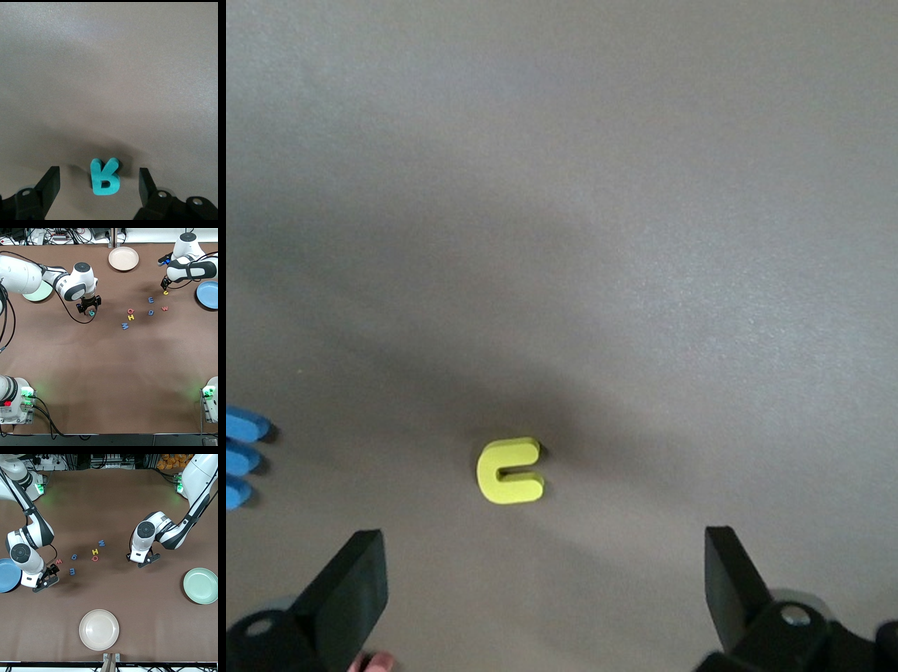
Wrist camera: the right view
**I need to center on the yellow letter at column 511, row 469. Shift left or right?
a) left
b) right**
a

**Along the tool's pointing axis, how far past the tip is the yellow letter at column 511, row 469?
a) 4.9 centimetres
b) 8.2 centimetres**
a

